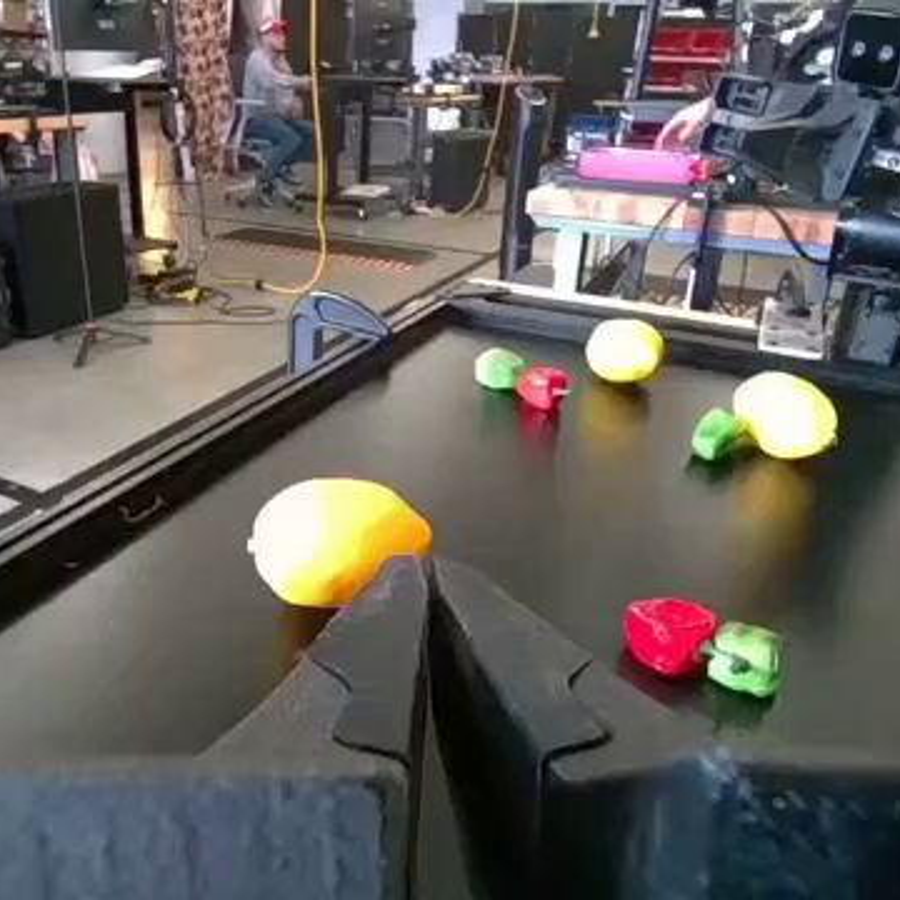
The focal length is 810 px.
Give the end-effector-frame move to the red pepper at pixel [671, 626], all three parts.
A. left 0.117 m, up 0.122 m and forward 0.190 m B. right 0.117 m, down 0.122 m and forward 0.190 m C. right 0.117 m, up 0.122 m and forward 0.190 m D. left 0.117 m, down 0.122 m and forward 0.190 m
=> B
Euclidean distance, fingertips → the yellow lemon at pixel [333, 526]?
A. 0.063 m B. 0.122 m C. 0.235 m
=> C
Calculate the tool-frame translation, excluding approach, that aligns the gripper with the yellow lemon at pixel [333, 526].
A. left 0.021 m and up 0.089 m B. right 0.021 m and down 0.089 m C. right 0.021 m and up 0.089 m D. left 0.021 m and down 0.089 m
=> D
